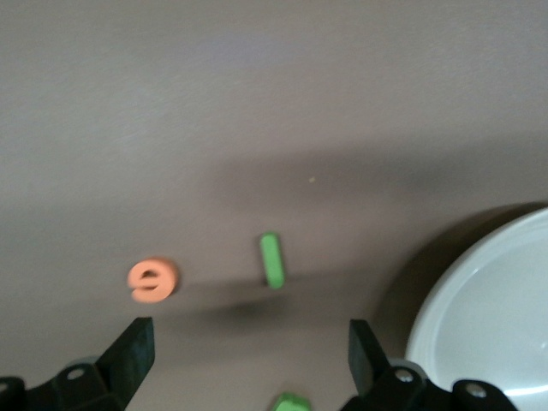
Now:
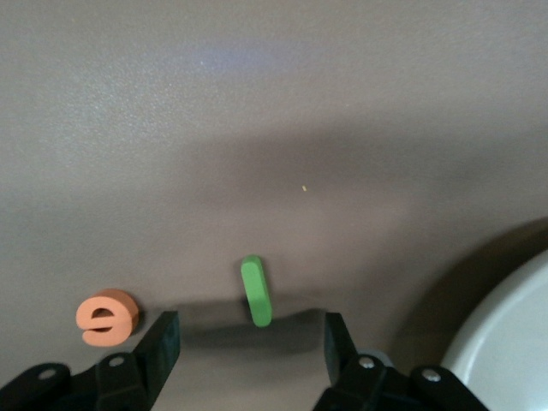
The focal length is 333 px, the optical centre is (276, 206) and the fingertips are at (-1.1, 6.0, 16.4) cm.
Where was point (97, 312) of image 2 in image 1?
[145, 273]
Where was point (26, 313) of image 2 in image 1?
[86, 275]
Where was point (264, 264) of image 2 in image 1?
[279, 239]
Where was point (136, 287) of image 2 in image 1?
[177, 254]
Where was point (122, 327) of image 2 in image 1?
[165, 287]
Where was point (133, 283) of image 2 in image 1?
[174, 252]
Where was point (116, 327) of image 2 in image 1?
[160, 287]
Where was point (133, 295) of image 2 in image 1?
[174, 261]
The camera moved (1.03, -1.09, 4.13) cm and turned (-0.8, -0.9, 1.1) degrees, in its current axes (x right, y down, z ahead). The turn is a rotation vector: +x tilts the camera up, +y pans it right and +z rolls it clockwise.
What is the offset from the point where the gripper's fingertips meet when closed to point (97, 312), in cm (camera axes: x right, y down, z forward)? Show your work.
Same point in image 1: (145, 273)
Lens distortion: small
Without the rotation = (145, 273) rotated by (0.8, 0.9, -1.1) degrees = (153, 270)
Disparity in x = 153 - 97 = 56 px
Pixels from centre = 153 - 276 = -123 px
Depth = (focal length · move right - pixels from centre · move ahead) / disparity = (333 · 1.03 - (-123) · 4.13) / 56 = (342.99 - (-507.99)) / 56 = 850.98 / 56 = 15.2 cm
Right of the camera = (x - centre x) · depth / focal length = (97 - 276) · 15.2 / 333 = -8.2 cm
Down from the camera = (y - centre y) · depth / focal length = (312 - 206) · 15.2 / 333 = 4.8 cm
Offset = (right, down, depth) - fingertips = (-8.2, 4.8, 15.2) - (-1.1, 6.0, 16.4) = (-7.1, -1.2, -1.2) cm
Is that point where the fingertips would close? no
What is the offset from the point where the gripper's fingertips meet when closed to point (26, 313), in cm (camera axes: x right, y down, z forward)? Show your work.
Same point in image 1: (86, 275)
Lens distortion: small
Without the rotation = (86, 275) rotated by (0.8, 0.9, -1.1) degrees = (95, 273)
Disparity in x = 95 - 26 = 69 px
Pixels from centre = 95 - 276 = -181 px
Depth = (focal length · move right - pixels from centre · move ahead) / disparity = (333 · 1.03 - (-181) · 4.13) / 69 = (342.99 - (-747.53)) / 69 = 1090.52 / 69 = 15.8 cm
Right of the camera ≈ -12.0 cm
Down from the camera ≈ 5.2 cm
Offset = (right, down, depth) - fingertips = (-12.0, 5.2, 15.8) - (-1.1, 6.0, 16.4) = (-10.9, -0.8, -0.6) cm
Is that point where the fingertips would close? no
